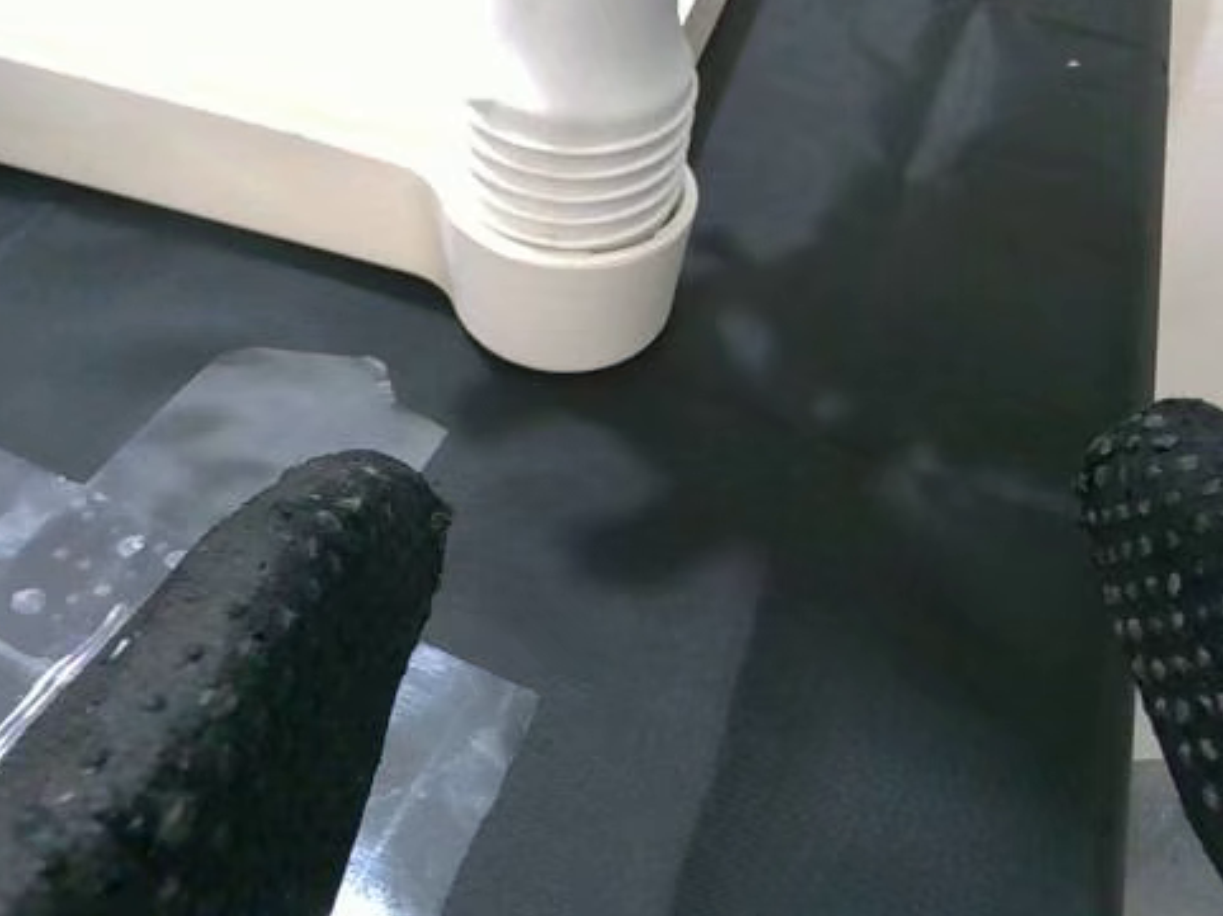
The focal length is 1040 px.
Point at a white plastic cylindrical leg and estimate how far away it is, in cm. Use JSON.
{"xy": [569, 201], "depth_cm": 20.0}
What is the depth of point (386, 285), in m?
0.240
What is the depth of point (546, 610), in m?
0.194
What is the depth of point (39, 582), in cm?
18.2
